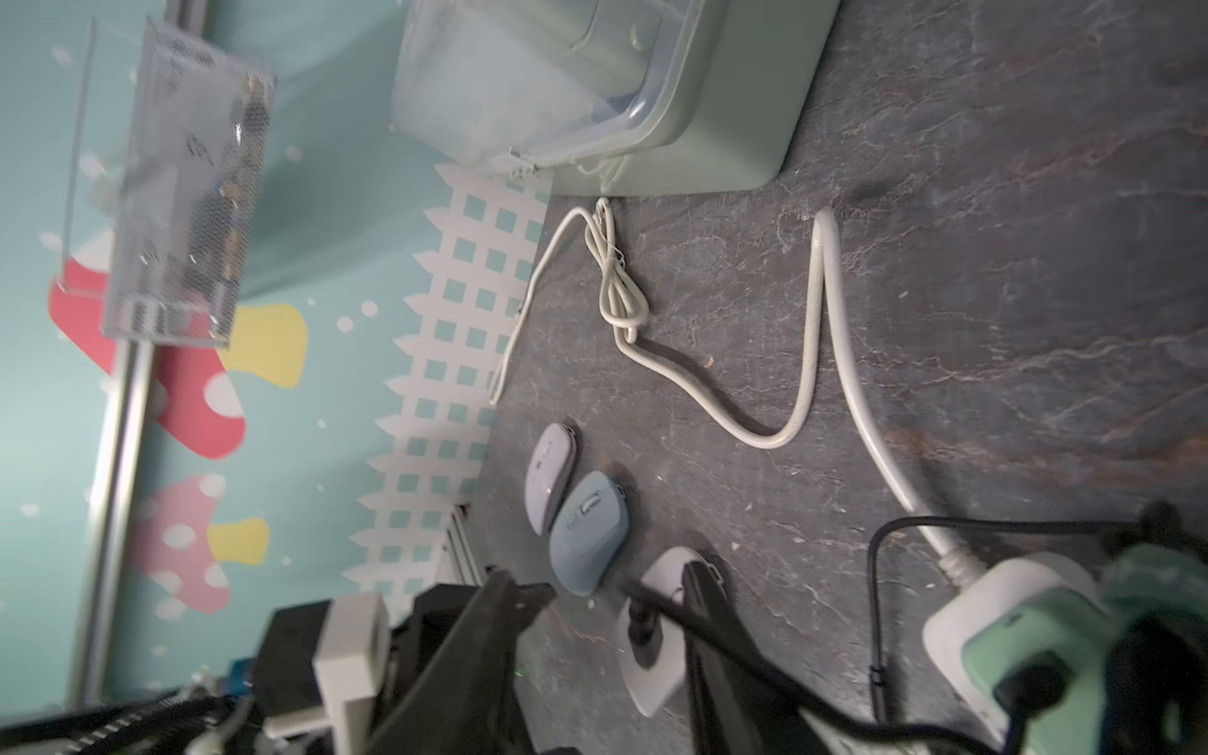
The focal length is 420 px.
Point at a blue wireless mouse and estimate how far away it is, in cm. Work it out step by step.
Position in the image: (589, 530)
Endpoints: (557, 514), (617, 551)
Size in the image = sqrt((617 - 557)^2 + (551 - 514)^2) = 70 px
Actual size: about 5.9 cm
Depth = focal length * actual size / size in the image = 420 * 5.9 / 70 = 35.4 cm
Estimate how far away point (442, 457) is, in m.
0.708
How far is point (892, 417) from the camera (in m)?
0.201
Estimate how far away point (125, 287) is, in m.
0.367
